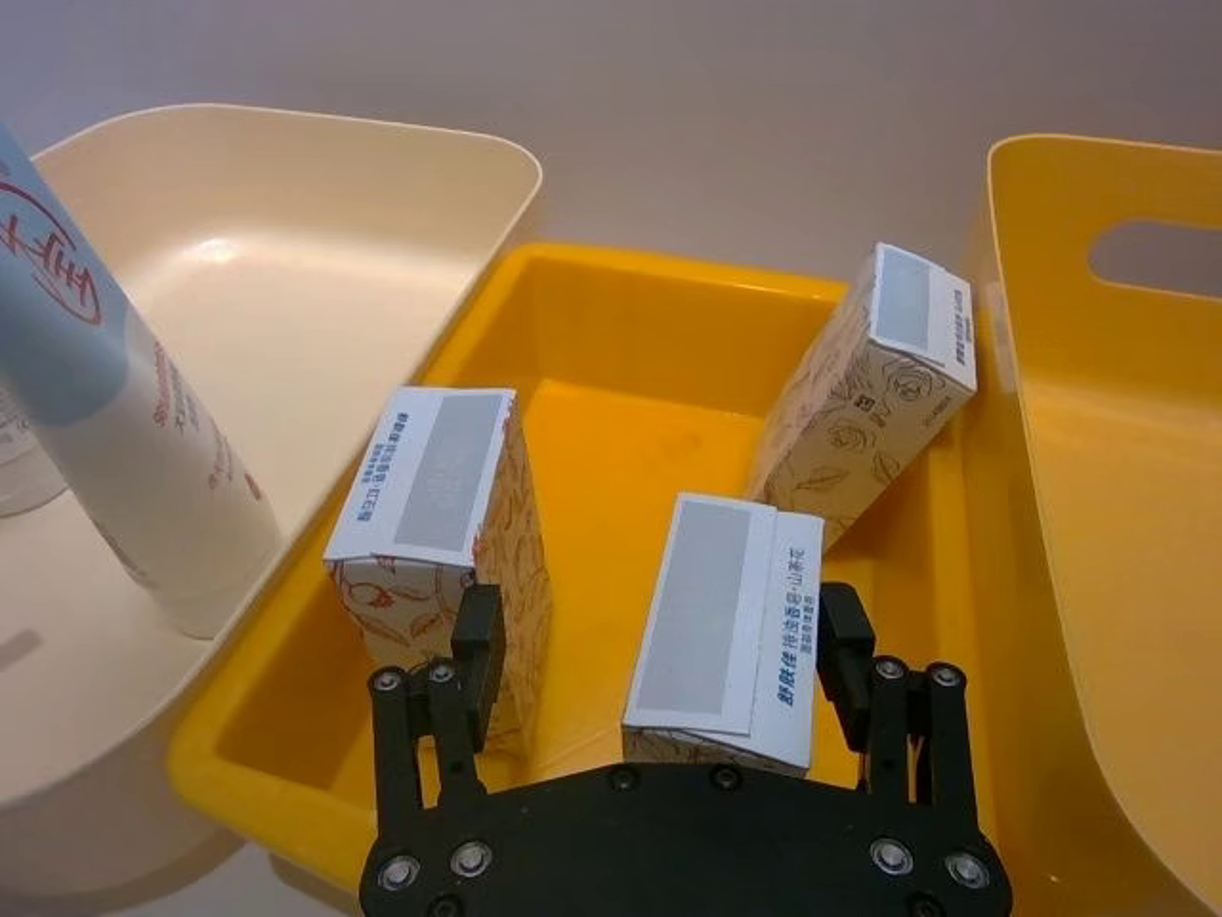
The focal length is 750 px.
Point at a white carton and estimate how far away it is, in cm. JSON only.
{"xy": [722, 682], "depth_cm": 14.4}
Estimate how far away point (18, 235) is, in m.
0.175
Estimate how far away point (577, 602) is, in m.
0.281
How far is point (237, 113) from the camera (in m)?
0.409
